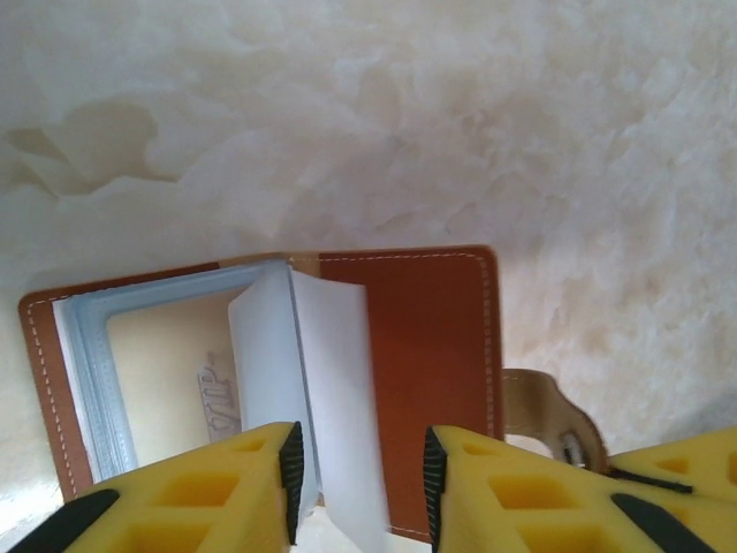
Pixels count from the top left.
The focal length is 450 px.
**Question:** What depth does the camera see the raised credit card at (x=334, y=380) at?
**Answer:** 155 millimetres

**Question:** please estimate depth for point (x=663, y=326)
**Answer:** 321 millimetres

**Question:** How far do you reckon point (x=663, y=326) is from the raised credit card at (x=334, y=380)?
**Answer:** 281 millimetres

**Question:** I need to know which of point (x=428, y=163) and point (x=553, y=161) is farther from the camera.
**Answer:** point (x=553, y=161)

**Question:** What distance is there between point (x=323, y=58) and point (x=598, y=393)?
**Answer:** 257 millimetres

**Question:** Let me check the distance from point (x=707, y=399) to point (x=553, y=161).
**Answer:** 275 millimetres

